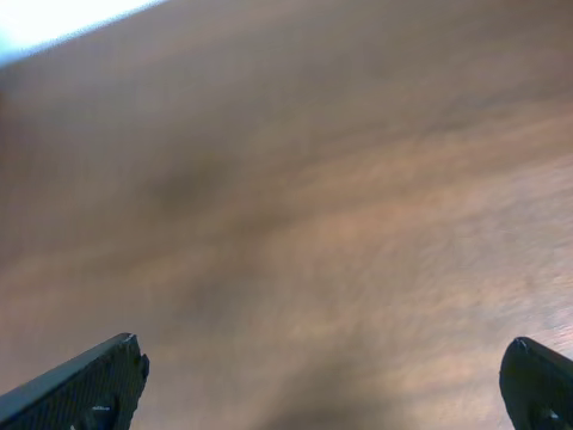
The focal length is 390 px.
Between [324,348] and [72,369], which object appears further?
[324,348]

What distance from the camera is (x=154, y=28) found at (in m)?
0.661

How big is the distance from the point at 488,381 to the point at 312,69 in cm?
41.2

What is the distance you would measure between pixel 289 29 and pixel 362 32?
110 mm

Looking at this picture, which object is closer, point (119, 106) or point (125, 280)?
point (125, 280)

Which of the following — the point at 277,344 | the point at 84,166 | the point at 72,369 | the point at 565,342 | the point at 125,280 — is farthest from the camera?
the point at 84,166

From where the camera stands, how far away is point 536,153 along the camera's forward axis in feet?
1.216

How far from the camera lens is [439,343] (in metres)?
0.338

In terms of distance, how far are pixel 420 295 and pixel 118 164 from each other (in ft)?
1.439

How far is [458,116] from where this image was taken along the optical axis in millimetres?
415

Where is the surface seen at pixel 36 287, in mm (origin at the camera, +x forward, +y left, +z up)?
(523, 318, -93)

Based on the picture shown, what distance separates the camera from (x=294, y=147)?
0.473m

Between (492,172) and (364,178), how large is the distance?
0.434 feet

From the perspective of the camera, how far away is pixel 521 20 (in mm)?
435

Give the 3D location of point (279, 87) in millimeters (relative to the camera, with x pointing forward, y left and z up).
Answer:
(517, 7, 169)

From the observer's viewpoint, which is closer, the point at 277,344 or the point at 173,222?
the point at 277,344

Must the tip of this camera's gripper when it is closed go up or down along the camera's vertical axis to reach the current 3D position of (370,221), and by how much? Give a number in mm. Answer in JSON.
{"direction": "up", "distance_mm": 28}

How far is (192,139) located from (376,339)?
1.148 feet

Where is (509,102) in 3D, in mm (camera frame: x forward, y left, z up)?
(401, -244, 124)

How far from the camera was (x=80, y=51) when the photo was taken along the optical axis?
70.2cm

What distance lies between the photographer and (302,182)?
450 millimetres

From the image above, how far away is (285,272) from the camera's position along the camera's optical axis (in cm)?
41.4

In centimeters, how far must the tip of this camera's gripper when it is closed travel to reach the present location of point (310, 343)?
29.8

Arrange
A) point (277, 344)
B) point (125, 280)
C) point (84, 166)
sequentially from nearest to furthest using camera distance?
point (277, 344) < point (125, 280) < point (84, 166)

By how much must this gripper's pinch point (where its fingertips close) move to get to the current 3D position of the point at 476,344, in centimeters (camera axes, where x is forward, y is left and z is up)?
(23.3, -16.0, -8.0)

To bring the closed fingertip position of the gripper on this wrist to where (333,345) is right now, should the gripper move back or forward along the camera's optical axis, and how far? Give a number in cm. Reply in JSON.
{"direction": "forward", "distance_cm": 27.5}

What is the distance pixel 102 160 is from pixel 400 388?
0.493 meters
